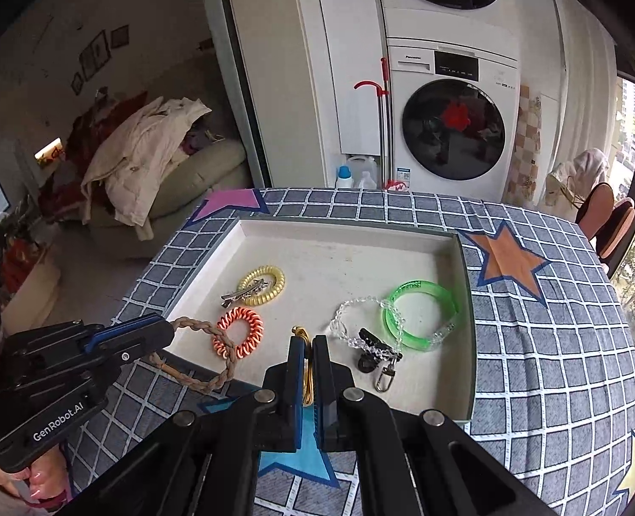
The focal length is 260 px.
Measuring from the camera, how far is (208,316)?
0.879ft

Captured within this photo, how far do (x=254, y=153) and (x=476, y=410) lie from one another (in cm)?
115.2

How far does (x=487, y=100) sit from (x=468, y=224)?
36.65 inches

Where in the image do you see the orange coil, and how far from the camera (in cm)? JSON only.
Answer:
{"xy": [239, 331], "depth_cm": 24.5}

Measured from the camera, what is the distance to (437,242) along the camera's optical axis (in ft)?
0.94

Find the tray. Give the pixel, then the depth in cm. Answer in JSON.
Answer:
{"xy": [467, 324], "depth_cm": 19.7}

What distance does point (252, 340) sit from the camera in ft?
0.75

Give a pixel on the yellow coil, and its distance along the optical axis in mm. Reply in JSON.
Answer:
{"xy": [264, 285], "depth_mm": 285}

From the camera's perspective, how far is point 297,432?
6.5 centimetres

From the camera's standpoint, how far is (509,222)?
329 millimetres

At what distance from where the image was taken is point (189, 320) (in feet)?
0.49

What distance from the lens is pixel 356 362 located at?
21.1 cm

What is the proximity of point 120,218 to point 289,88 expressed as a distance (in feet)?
2.74

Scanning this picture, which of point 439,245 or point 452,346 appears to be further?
point 439,245

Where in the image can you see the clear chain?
[357, 316]

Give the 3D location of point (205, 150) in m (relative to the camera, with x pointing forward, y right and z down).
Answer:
(0.950, -0.459, -0.458)

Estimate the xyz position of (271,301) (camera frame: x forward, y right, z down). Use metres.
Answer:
(0.272, -0.049, 0.046)

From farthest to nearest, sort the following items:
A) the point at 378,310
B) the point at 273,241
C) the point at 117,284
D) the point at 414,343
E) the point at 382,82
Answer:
the point at 117,284, the point at 382,82, the point at 273,241, the point at 378,310, the point at 414,343

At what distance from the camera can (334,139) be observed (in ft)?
3.79

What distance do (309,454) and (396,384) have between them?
9.1 cm

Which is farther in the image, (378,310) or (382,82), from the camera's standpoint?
(382,82)
